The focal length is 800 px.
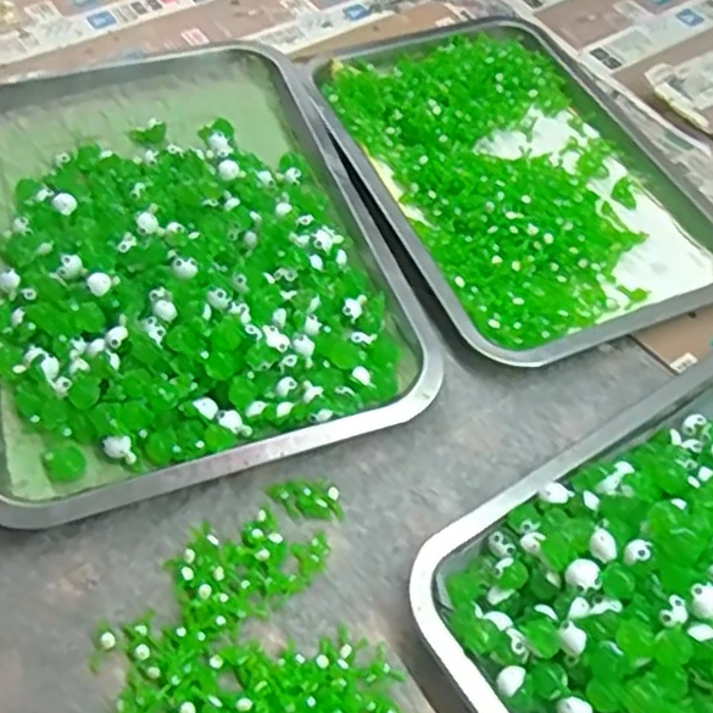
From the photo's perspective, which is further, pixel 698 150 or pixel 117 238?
pixel 698 150

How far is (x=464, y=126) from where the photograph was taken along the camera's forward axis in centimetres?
57.2

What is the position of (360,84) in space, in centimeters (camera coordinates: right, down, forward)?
(0.3, -20.5, 59.4)

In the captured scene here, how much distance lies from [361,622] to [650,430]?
0.622 feet

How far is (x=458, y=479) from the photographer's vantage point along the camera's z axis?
0.432m

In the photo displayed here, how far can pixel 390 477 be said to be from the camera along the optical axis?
431mm

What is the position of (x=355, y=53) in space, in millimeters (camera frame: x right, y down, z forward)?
(-1, -241, 625)

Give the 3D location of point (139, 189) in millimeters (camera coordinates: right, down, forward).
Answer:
(-140, -108, 507)

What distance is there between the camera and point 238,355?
0.433 m

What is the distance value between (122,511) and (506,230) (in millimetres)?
284

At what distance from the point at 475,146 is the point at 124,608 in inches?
15.10

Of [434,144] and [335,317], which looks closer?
[335,317]

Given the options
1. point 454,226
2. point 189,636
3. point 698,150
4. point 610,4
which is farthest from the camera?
point 610,4

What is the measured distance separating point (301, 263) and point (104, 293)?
0.387 feet

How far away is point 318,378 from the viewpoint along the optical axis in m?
0.449

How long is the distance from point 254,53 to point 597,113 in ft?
0.867

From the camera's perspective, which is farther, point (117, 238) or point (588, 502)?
point (117, 238)

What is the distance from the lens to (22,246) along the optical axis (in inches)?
18.92

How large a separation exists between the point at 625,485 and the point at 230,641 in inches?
8.07

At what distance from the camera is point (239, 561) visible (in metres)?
0.391

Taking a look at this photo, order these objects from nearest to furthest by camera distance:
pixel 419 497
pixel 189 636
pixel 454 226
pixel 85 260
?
pixel 189 636, pixel 419 497, pixel 85 260, pixel 454 226

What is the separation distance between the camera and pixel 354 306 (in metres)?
0.478

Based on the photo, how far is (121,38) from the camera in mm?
632
